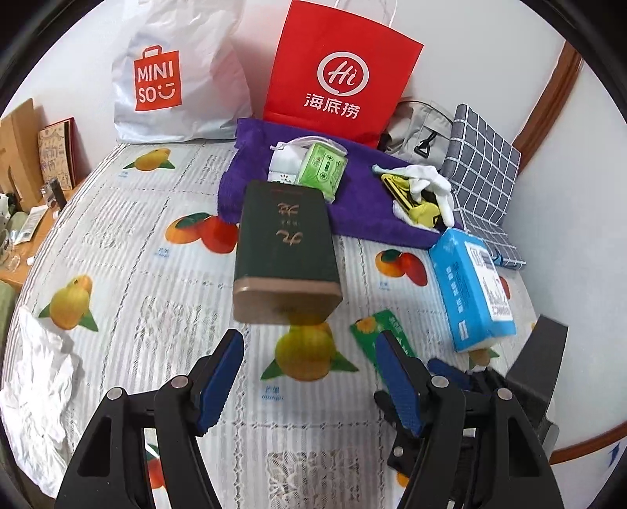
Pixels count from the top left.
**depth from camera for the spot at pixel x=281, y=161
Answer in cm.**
30.1

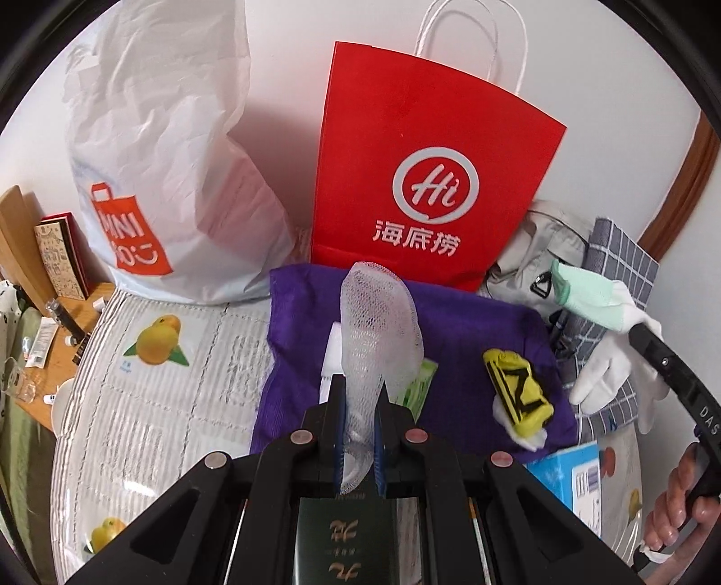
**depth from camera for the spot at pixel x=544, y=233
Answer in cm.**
28.6

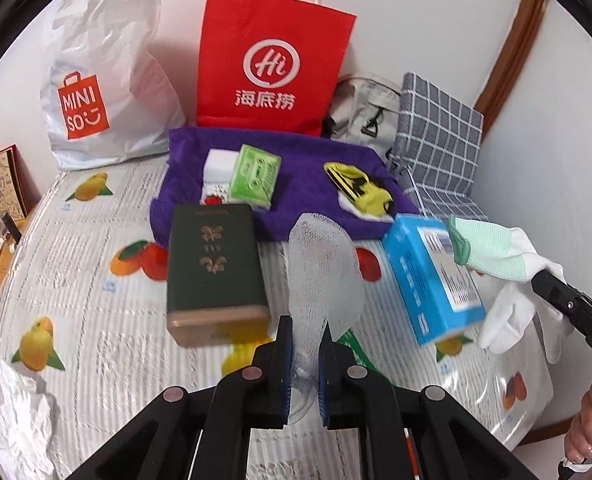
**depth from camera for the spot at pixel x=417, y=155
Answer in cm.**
41.0

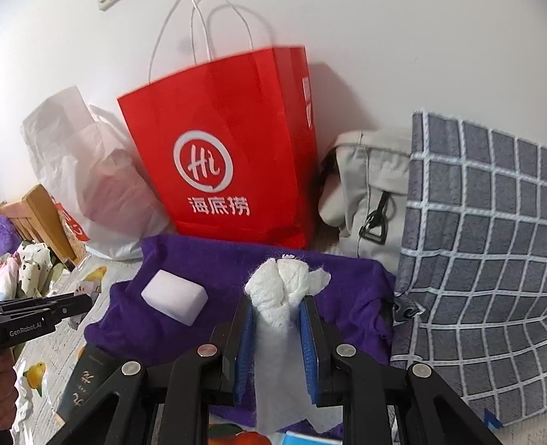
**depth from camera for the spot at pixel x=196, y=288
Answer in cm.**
29.8

